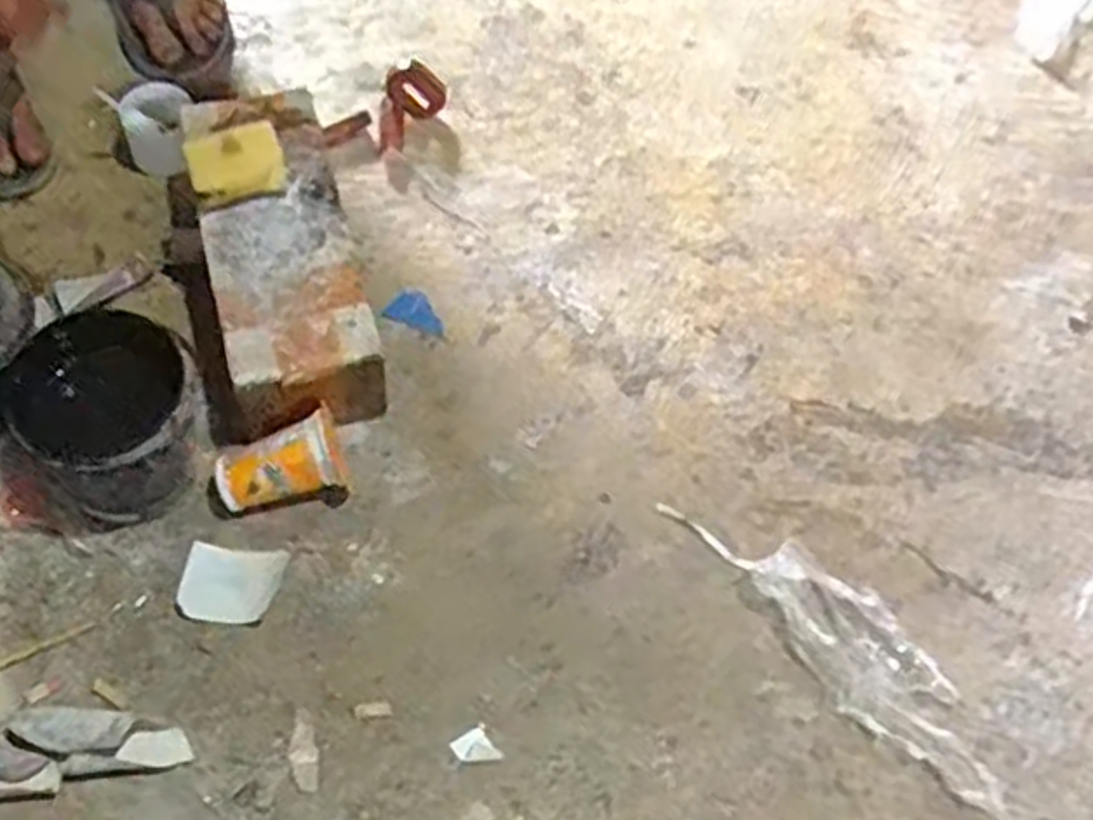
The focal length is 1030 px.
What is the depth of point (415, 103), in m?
0.95
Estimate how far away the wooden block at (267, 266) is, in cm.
84.0
